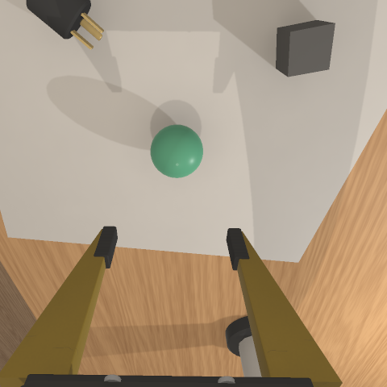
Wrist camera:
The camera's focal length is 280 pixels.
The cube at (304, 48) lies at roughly 0.19 metres from the camera.
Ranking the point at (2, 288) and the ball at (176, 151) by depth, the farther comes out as the point at (2, 288).
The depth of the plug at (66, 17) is 0.17 metres.
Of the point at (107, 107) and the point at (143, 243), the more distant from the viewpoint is the point at (143, 243).
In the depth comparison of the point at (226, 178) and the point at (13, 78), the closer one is the point at (13, 78).
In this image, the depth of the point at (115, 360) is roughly 0.47 metres.
